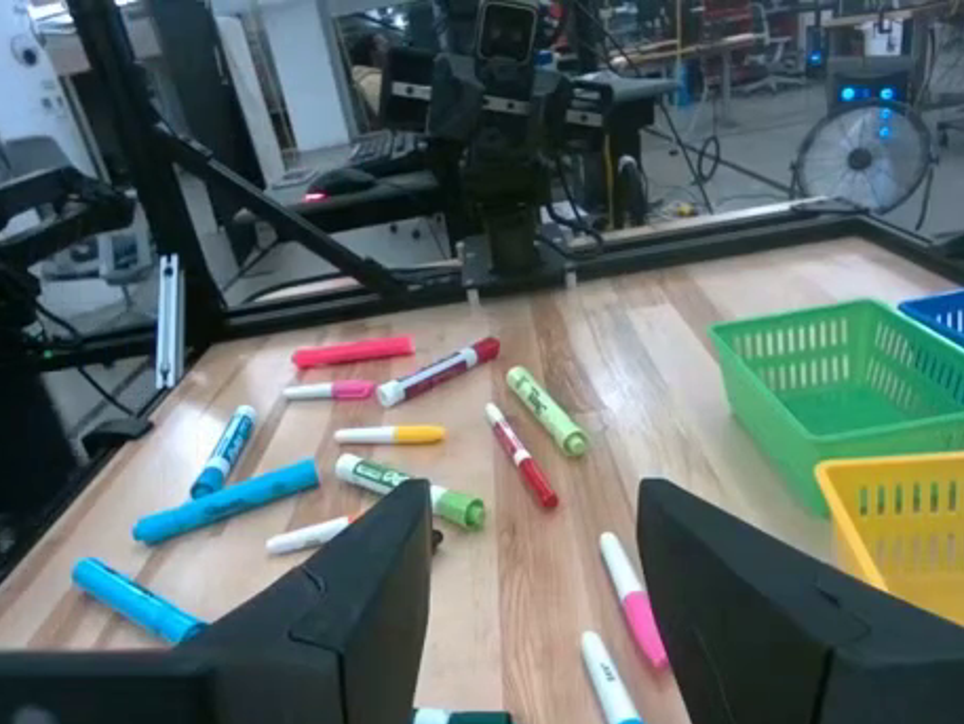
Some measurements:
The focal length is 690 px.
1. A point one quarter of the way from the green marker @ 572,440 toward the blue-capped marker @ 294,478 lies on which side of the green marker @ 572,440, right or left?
Left
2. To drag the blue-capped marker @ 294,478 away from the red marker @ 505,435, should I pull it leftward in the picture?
Yes
